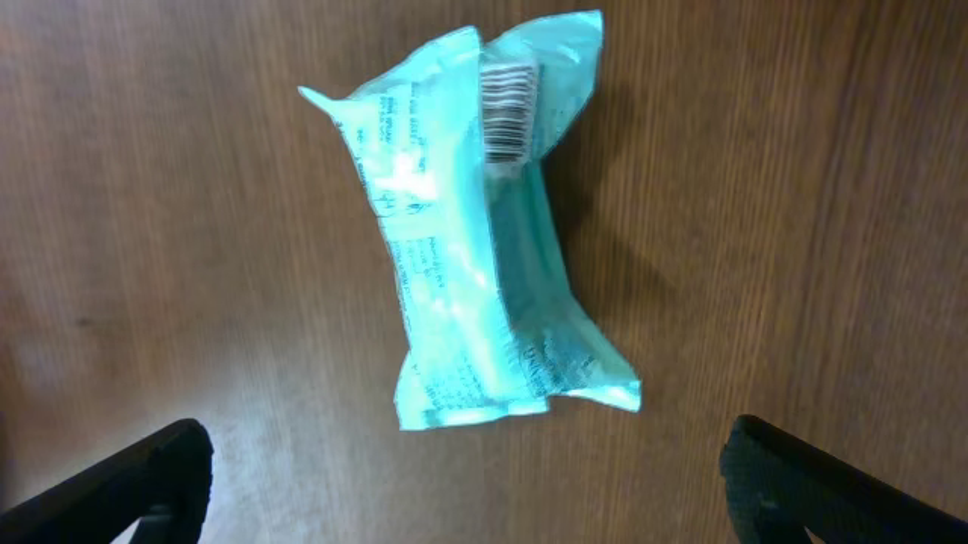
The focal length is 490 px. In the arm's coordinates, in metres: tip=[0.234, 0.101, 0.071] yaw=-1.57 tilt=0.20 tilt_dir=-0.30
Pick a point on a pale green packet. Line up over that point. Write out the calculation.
Pale green packet: pixel (508, 346)
Going straight down, the gripper lands at: (473, 361)
Offset right in the image ~ 0.009 m
Offset up in the image ~ 0.005 m
Image right, in the arm's axes = (cos(yaw), sin(yaw)) = (cos(-1.57), sin(-1.57)) = (0.001, -1.000)
Image up, in the arm's axes = (-sin(yaw), cos(yaw)) = (1.000, 0.001)
Move = offset right * image right + offset up * image up = 0.009 * (0.001, -1.000) + 0.005 * (1.000, 0.001) = (0.005, -0.009) m
Target = tip + move = (0.234, 0.101) + (0.005, -0.009) = (0.239, 0.092) m
Distance to move = sqrt(0.005**2 + (-0.009)**2) = 0.010 m
Lined up already (within 0.02 m)? 0.010 < 0.02, so yes
